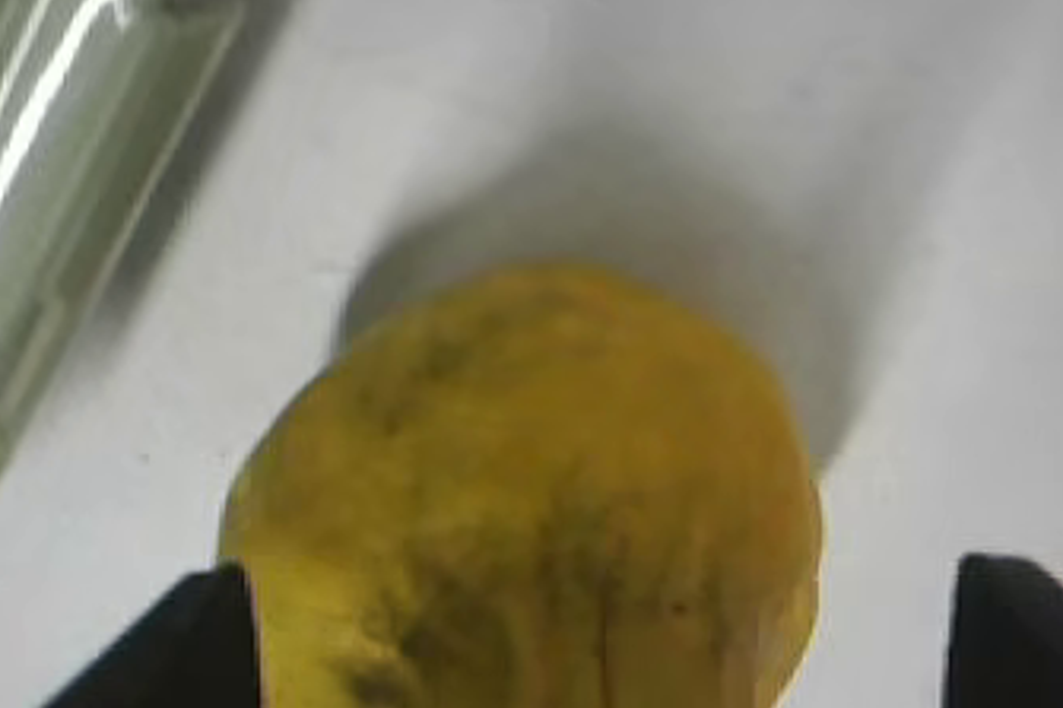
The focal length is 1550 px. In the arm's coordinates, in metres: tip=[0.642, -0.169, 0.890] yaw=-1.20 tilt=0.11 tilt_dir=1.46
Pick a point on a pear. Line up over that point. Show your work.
Pear: at (531, 595)
Going straight down, the gripper lands at: (629, 454)
Gap right in the picture ≈ -0.009 m
Gap up in the picture ≈ -0.008 m
Picture right, in the arm's axes = (cos(yaw), sin(yaw)) = (cos(-1.20), sin(-1.20)) = (0.362, -0.932)
Picture up, in the arm's axes = (-sin(yaw), cos(yaw)) = (0.932, 0.362)
Move = gap right × picture right + gap up × picture up = -0.009 × (0.362, -0.932) + (-0.008) × (0.932, 0.362) = (-0.011, 0.005) m
Target = tip + move = (0.642, -0.169) + (-0.011, 0.005) = (0.631, -0.164) m
Length of the move = √((-0.011)² + 0.005²) = 0.012 m
Lined up already (within 0.02 m)? 0.012 < 0.02, so yes
